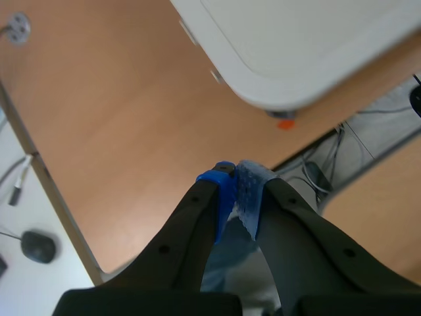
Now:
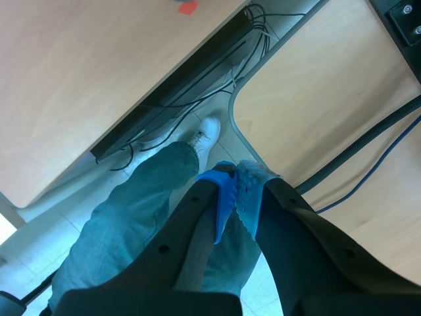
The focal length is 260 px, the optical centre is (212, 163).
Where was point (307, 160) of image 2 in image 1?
hidden
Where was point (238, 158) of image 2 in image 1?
hidden
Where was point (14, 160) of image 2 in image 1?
[112, 230]
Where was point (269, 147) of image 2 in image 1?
hidden
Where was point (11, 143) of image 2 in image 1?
[114, 215]
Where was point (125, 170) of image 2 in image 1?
hidden
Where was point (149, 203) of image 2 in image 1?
[209, 279]
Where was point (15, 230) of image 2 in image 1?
hidden
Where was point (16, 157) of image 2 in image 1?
[114, 227]
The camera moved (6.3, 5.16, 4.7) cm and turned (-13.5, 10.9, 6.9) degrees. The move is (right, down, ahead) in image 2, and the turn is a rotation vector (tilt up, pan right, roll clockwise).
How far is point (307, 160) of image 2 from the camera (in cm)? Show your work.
In image 1: hidden, so can't triangulate
Depth: about 39.8 cm
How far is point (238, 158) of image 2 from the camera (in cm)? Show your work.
In image 1: hidden, so can't triangulate
Depth: about 118.8 cm
